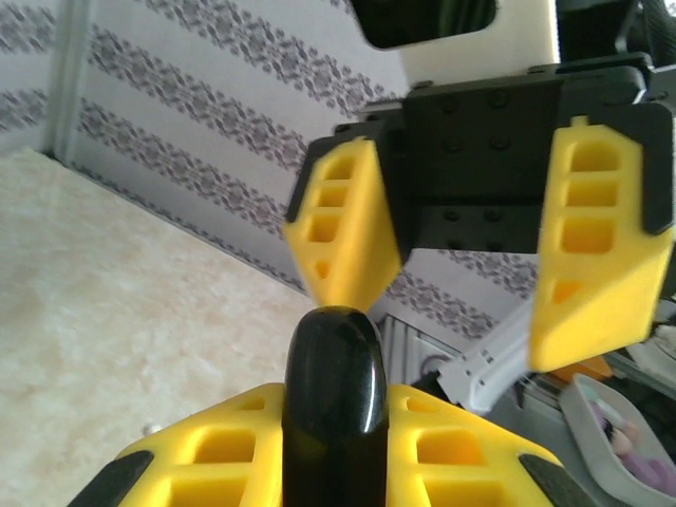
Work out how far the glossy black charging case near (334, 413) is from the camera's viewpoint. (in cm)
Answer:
7.2
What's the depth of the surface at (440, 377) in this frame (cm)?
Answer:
49.1
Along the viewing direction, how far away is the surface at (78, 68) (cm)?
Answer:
72.7
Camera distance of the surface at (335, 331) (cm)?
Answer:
8.2
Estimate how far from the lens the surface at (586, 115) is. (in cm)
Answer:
11.3
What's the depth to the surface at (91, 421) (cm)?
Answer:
42.9
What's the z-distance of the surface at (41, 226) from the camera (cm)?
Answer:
61.0
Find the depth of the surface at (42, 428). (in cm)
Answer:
40.4
